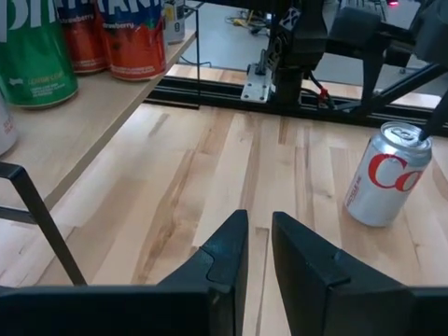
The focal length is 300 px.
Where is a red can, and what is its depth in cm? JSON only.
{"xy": [132, 17], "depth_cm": 29.0}
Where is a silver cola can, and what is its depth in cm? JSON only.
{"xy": [397, 157], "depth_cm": 31.6}
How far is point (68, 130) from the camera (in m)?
0.259
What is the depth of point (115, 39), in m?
0.304
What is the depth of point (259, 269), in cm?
33.1
